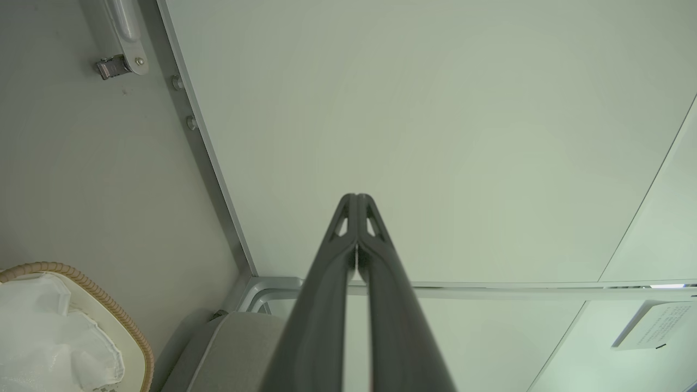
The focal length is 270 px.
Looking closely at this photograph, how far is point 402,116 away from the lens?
571 millimetres

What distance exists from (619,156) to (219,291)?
3.489ft

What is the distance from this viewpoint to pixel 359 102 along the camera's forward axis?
564 millimetres

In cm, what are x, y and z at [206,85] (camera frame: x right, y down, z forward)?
(-30.2, -22.4, 57.2)

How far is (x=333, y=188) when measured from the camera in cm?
68.9

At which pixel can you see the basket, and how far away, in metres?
(117, 322), 0.351 metres

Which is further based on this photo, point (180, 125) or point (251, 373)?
point (180, 125)

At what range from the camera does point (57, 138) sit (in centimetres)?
38.1

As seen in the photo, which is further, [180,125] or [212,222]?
[212,222]

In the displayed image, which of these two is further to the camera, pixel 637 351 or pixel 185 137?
pixel 637 351

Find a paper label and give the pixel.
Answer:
[653, 324]

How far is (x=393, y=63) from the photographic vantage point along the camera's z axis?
517mm

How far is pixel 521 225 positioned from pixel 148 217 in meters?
0.869

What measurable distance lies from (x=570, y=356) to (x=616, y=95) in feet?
3.239

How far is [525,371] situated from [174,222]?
4.464 feet

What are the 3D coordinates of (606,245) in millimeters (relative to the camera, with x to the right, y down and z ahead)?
(685, 148, 683)

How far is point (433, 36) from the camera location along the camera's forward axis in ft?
1.583

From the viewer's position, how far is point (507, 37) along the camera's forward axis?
1.522 ft

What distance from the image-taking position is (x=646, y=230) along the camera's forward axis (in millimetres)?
639
